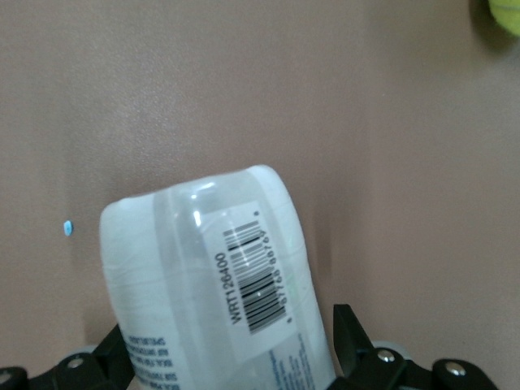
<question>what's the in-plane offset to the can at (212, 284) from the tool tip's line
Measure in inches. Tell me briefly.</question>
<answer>About 0.3 inches left and 1.3 inches up.</answer>
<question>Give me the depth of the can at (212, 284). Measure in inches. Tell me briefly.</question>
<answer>About 4.4 inches from the camera.</answer>
